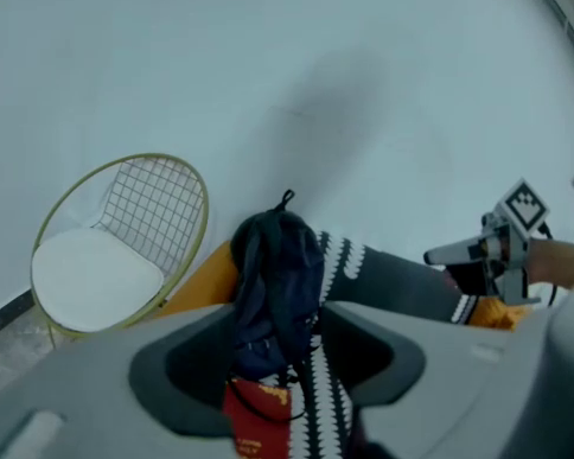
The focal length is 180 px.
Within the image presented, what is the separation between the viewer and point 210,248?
1.876 feet

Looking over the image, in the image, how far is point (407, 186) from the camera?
0.521m

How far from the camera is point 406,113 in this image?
0.445 meters

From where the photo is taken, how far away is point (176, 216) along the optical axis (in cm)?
51.7

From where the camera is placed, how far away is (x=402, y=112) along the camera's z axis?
44.5 centimetres

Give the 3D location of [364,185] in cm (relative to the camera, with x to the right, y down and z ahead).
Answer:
(24.3, -13.4, 53.0)

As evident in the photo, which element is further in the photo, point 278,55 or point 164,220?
point 164,220

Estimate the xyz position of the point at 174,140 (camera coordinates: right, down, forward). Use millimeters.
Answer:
(-346, -278, 455)

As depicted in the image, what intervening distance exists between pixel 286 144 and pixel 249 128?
0.391 feet

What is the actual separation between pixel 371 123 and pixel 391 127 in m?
0.068

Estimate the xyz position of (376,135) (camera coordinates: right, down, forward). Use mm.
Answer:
(275, -277, 476)

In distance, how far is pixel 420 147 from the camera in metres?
0.477

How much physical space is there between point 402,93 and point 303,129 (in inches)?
13.67

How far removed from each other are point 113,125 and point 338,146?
79.5 cm

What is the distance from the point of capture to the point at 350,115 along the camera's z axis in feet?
1.506

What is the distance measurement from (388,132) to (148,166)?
77.4cm

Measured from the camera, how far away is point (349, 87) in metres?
0.428

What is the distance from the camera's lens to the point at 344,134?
18.90 inches

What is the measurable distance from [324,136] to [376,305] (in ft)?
1.646
